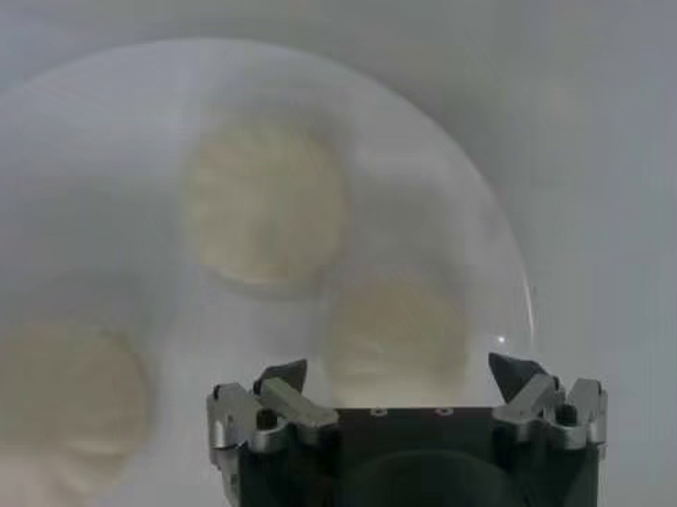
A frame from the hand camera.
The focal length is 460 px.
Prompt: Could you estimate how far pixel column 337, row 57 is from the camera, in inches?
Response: 9.9 in.

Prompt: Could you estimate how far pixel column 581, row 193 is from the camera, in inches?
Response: 11.3 in.

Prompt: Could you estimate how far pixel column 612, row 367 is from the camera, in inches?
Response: 11.4 in.

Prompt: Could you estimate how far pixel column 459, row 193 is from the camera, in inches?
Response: 9.7 in.

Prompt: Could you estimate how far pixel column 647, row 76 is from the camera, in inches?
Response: 11.9 in.

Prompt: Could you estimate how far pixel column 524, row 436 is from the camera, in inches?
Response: 5.6 in.

